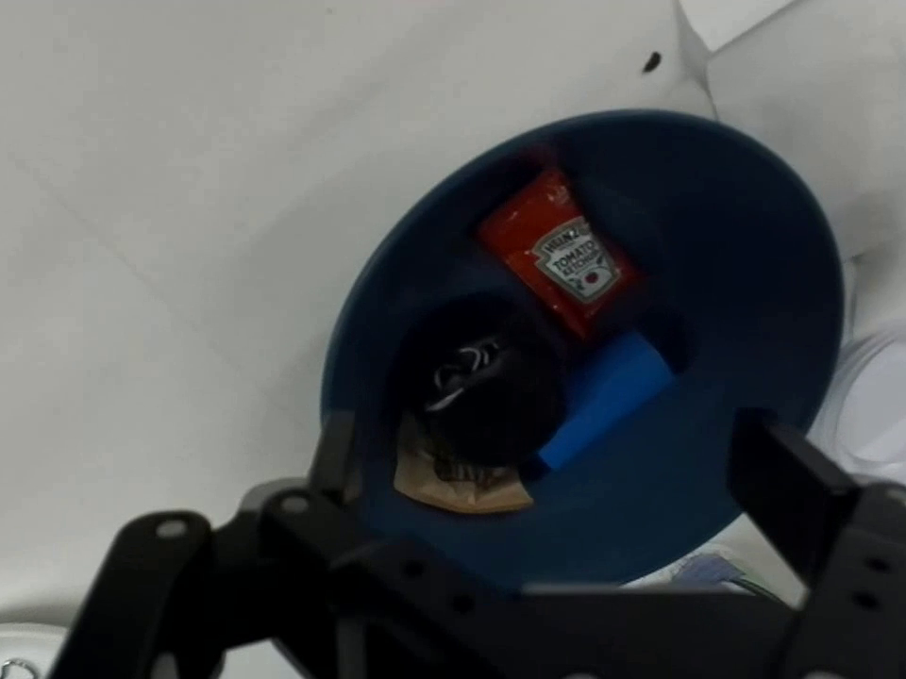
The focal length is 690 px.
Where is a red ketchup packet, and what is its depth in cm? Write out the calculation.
Location: (534, 232)
Edges: (528, 286), (589, 225)
Size in the image = √((589 − 528)² + (286 − 225)²) = 86 px
Real size ≈ 3.2 cm
Distance from the camera = focal length × real size / size in the image = 690 × 3.2 / 86 = 25.7 cm
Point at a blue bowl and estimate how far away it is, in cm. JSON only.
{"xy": [690, 194], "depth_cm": 23.5}
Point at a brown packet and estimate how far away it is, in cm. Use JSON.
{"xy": [467, 488], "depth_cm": 26.1}
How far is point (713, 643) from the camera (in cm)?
8.6
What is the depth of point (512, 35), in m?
0.232
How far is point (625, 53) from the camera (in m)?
0.242
